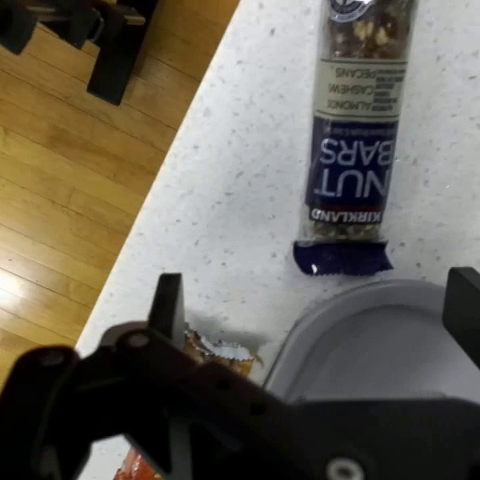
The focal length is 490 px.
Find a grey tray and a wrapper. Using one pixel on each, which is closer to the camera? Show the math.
Grey tray: pixel (371, 349), depth ≈ 25.8 cm
Wrapper: pixel (365, 35), depth ≈ 18.4 cm
Comparison: 18.4 < 25.8
Closer to the camera: wrapper
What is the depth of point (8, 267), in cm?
124.6
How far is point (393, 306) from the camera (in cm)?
23.2
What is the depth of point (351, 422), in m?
0.087
